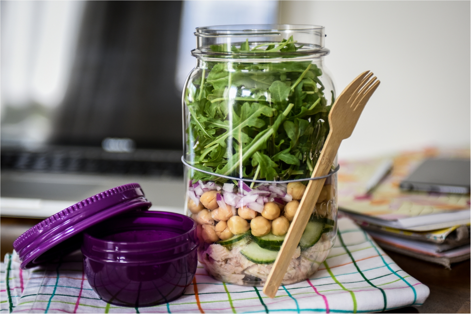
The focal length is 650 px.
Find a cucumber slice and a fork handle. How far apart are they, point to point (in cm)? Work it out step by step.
Cucumber slice: at (258, 254), depth ≈ 42.6 cm
Fork handle: at (301, 216), depth ≈ 41.5 cm
Difference across the image ≈ 3.7 cm
Depth difference = 42.6 - 41.5 = 1.1 cm
Total distance = sqrt(difference across the image^2 + depth difference^2) = sqrt(3.7^2 + 1.1^2) = 3.9 cm
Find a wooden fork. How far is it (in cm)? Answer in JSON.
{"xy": [327, 155], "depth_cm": 42.5}
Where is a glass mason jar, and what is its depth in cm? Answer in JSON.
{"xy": [257, 148], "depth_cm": 41.5}
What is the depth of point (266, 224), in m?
0.417
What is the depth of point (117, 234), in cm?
45.2
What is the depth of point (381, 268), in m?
0.477
